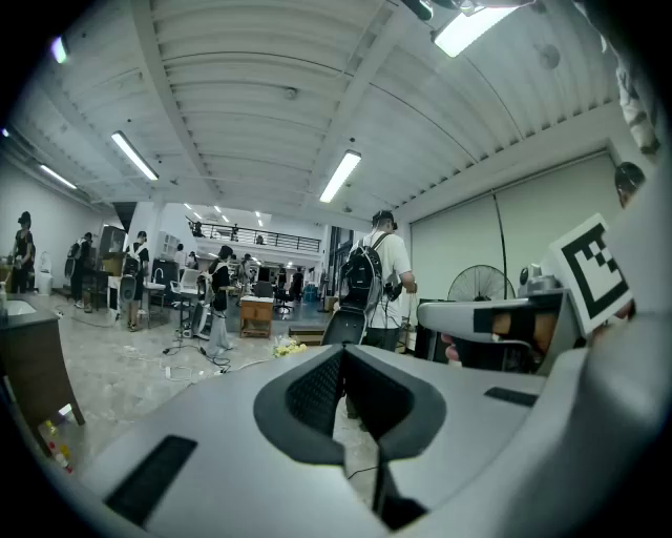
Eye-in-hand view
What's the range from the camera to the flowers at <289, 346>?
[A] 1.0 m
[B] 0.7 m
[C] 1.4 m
[A] 1.0 m
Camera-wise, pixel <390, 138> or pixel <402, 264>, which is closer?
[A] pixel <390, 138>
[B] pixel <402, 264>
[B] pixel <402, 264>
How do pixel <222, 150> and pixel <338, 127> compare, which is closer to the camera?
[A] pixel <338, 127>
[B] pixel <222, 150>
[A] pixel <338, 127>
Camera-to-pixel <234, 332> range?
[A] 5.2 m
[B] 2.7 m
[B] 2.7 m
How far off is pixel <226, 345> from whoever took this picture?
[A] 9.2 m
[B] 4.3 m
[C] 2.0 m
[C] 2.0 m
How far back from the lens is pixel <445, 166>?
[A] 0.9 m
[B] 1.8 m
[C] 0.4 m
[B] 1.8 m
